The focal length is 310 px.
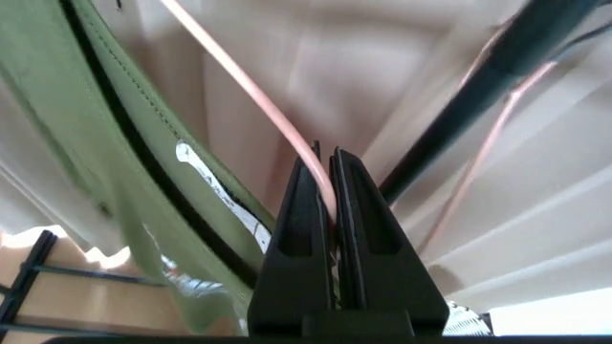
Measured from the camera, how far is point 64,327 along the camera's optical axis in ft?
2.962

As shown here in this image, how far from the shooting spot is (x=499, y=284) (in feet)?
2.723

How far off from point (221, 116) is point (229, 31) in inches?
6.43

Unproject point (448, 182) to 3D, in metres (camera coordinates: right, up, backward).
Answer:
(0.241, -0.013, -0.527)

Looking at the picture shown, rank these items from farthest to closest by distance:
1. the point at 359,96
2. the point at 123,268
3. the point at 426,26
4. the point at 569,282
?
the point at 123,268 → the point at 569,282 → the point at 359,96 → the point at 426,26

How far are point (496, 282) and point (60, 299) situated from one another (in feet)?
4.187

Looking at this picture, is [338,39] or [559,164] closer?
[338,39]

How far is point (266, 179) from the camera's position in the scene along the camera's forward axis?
618 mm

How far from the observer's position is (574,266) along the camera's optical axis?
0.668 meters

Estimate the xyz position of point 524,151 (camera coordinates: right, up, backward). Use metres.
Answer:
(0.311, 0.035, -0.440)

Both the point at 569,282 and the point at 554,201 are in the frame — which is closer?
the point at 554,201

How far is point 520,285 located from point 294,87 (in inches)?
31.39

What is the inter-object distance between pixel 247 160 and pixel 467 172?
1.221 feet

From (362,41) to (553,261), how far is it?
0.673 m

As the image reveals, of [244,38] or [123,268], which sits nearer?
[244,38]

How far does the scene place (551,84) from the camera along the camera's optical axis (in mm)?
344

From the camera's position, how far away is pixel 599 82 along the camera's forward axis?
339 mm

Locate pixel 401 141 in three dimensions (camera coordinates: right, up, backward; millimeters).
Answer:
(137, 49, -450)

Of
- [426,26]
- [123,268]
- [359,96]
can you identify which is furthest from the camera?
[123,268]

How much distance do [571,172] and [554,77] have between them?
0.202 metres

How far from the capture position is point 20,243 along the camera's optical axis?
983 mm

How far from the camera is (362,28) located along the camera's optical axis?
32.8 cm

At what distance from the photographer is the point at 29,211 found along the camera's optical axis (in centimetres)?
90.9
